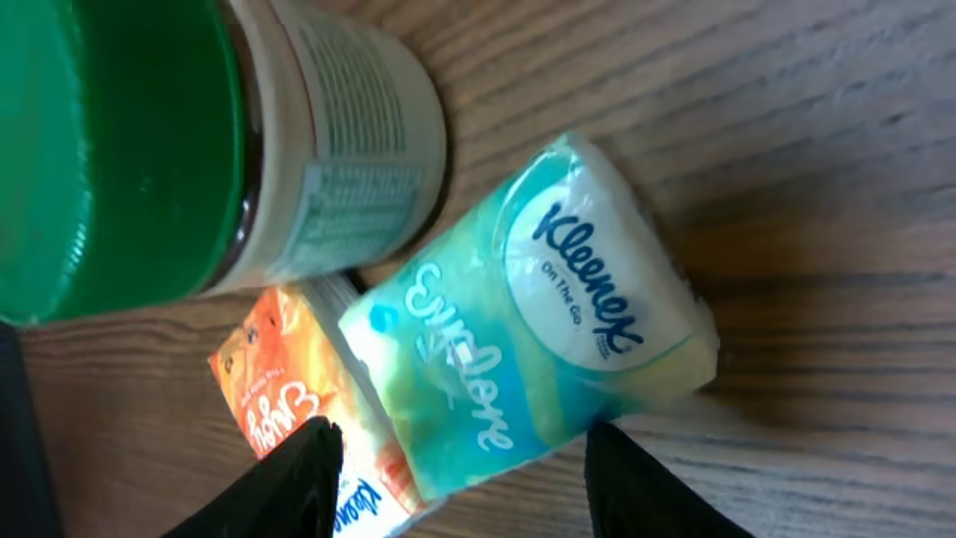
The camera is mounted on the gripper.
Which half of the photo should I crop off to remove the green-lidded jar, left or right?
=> left
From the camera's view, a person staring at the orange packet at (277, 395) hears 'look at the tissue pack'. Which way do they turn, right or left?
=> right
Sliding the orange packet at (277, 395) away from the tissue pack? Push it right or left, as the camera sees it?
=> left
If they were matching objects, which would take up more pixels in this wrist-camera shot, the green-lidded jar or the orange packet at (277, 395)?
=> the green-lidded jar
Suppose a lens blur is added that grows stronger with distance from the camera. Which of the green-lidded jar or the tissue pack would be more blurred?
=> the tissue pack
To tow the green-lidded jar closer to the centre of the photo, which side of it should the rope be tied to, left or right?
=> right
